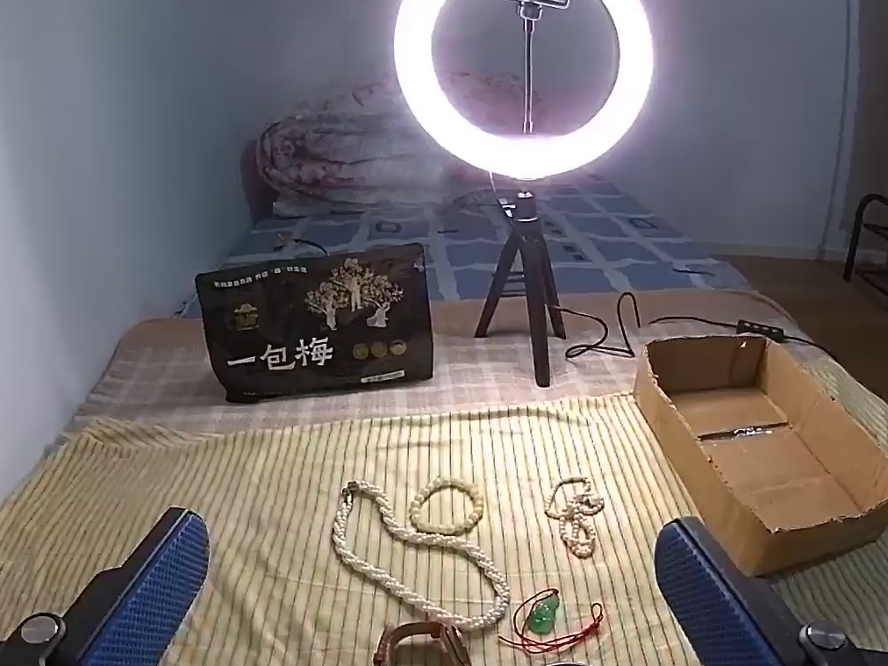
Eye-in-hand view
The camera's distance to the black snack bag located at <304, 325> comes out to 53.7 cm.
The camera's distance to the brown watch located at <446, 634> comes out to 29.7 cm.
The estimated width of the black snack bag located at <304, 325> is 13.9 cm.
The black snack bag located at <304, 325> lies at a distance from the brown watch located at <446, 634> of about 34.1 cm.
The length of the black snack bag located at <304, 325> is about 23.2 cm.
